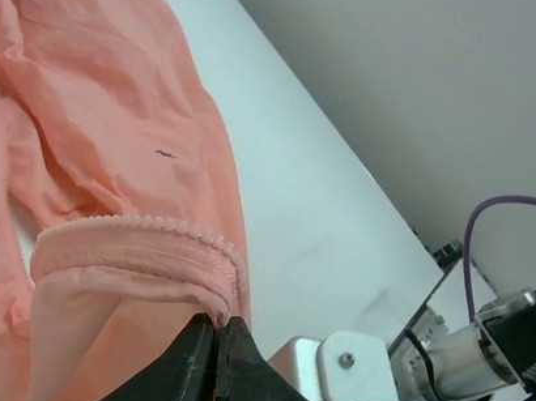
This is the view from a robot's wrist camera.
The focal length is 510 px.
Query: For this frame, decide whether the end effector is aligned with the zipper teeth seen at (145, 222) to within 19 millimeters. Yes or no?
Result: No
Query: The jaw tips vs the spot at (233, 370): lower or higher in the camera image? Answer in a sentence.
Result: In the camera image, the jaw tips appear higher than the spot at (233, 370).
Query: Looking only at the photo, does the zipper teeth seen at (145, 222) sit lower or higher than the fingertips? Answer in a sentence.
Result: In the photo, the zipper teeth seen at (145, 222) appears higher than the fingertips.
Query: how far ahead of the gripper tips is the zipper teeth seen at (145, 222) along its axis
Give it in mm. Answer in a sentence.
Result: Counting only the direction the gripper points, the zipper teeth seen at (145, 222) is ahead of the jaw tips by 15 millimeters.
